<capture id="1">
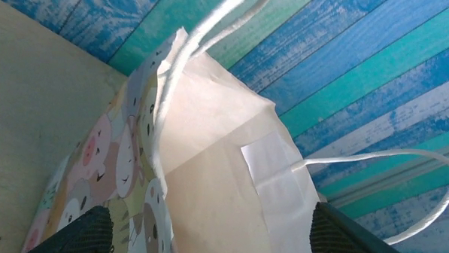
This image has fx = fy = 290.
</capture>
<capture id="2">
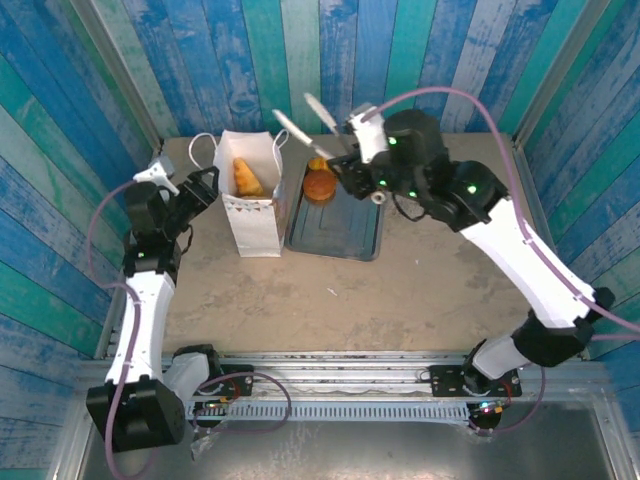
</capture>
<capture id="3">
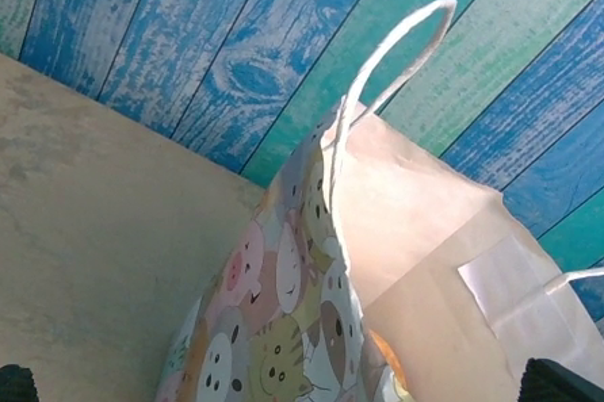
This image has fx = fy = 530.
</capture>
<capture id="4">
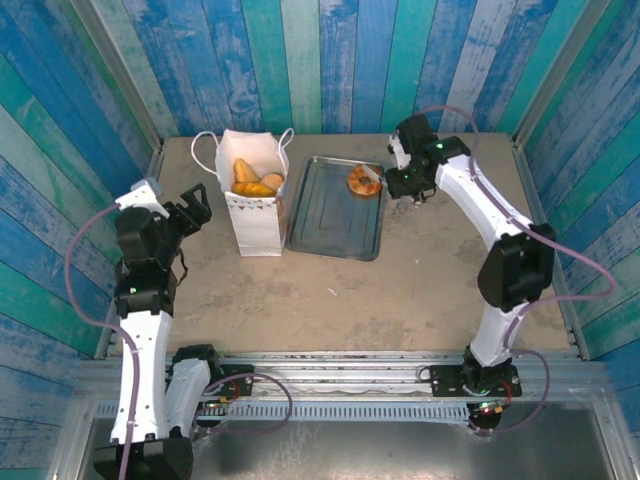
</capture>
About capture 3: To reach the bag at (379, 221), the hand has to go right.
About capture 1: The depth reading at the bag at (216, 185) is 12.0in.
